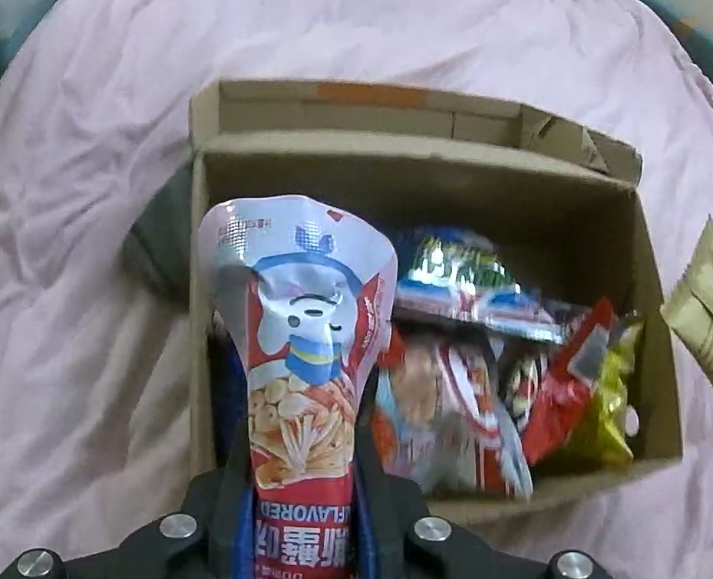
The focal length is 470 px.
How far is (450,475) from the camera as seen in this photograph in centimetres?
23.4

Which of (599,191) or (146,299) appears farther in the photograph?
(146,299)

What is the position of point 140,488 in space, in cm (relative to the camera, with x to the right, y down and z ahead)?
(-12.6, 11.8, 24.2)

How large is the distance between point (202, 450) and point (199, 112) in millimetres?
174

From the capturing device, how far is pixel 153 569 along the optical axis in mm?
61

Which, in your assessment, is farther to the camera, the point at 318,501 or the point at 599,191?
the point at 599,191

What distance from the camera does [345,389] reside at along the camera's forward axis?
9.6 centimetres

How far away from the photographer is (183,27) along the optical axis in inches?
20.75

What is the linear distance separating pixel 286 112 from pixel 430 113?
0.131 meters

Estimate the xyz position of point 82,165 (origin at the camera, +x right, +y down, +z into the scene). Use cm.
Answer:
(-24.4, -11.8, 36.7)

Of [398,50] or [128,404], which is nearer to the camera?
[128,404]

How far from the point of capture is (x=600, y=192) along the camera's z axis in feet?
0.939

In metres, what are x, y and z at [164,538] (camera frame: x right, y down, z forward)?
(-0.033, 0.044, 0.070)

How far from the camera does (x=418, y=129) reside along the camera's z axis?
0.417 metres

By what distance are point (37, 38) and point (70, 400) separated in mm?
357

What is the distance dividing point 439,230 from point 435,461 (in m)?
0.136

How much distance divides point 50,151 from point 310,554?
0.411 m

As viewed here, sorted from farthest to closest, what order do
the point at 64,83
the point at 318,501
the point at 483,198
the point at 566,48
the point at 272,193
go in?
the point at 566,48, the point at 64,83, the point at 483,198, the point at 272,193, the point at 318,501

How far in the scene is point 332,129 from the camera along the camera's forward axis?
1.313 feet

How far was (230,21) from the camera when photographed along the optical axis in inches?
23.59

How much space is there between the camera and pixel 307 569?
0.082 meters

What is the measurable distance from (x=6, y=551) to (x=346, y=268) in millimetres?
261

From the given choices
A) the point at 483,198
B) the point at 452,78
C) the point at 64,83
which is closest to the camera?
the point at 483,198
